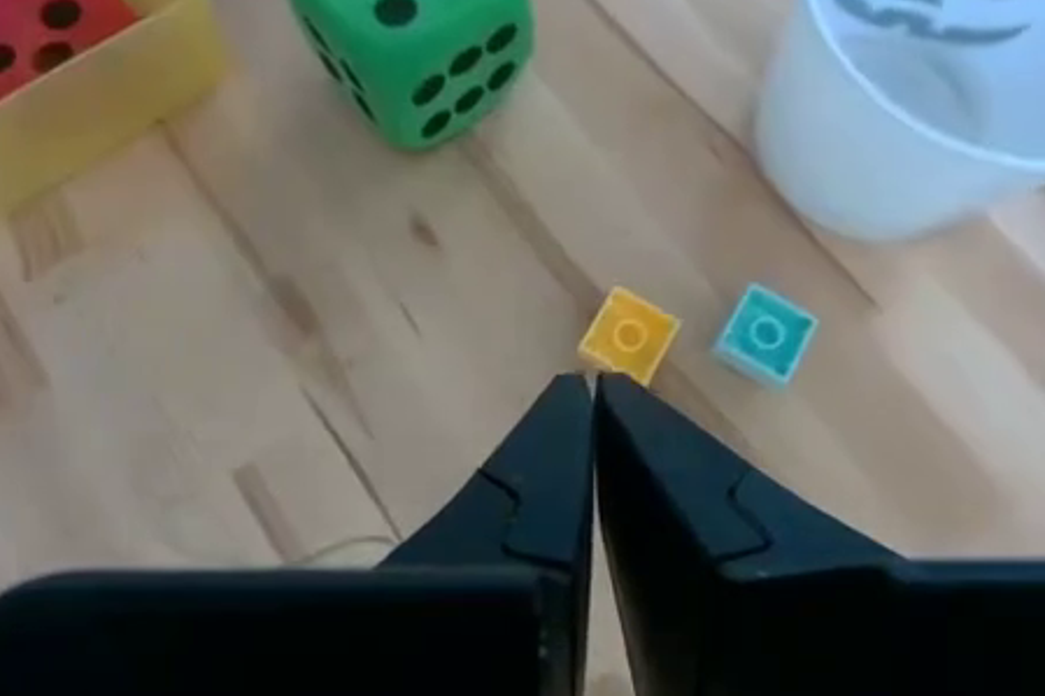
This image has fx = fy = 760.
Looking at this photo's reflection in a mirror, which side of the picture is the teal block at 759,334 on, right or left? left
If the robot was trying to centre the teal block at 759,334, did its aim overshoot to the right? no
